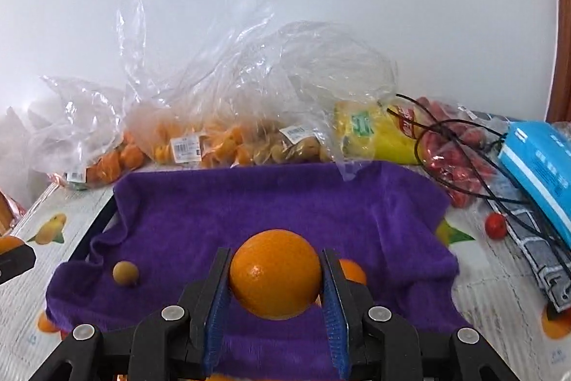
If the lens is focused on the red fruit at (496, 228), should I tell the photographer to turn the focus farther or nearer to sharpen the orange at (274, 270)?
Answer: Nearer.
Reading the scene left to right like a line of text, which comes first, the red fruit at (496, 228) or the orange at (274, 270)?
Answer: The orange.
In a depth map coloured red for near and blue for far, would the orange at (274, 270) be redder than the red fruit at (496, 228)?
Answer: Yes.
If the robot finishes with the orange at (274, 270) and moves on to the red fruit at (496, 228), is its sideways motion in the image to the right or left?
Answer: Right.
Suppose someone pokes the purple towel at (380, 219) so it slides left in the picture; does it go away from the centre or toward the centre of the frame?
Answer: Toward the centre.
